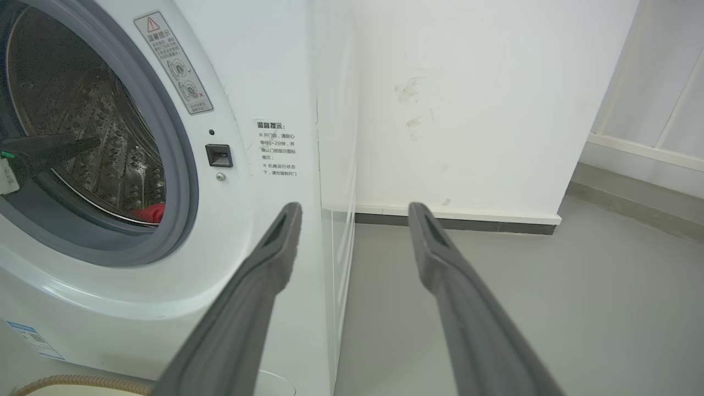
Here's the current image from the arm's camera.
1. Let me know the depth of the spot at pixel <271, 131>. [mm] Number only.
223
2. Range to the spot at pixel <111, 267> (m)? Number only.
0.362
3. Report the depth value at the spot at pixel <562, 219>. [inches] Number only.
40.3
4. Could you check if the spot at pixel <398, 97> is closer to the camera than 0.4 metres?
No.
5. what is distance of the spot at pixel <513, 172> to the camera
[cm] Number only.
84.7
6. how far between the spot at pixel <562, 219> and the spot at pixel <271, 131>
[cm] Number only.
120.1
